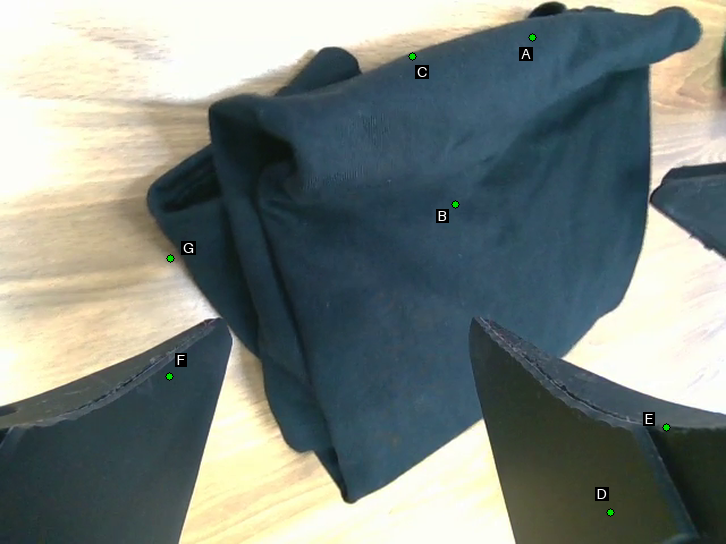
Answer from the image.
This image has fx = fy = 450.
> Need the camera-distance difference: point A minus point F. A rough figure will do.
7 cm
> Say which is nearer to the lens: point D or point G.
point D
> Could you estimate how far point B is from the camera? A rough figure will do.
21 cm
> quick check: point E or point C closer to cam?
point E
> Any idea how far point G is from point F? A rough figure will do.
8 cm
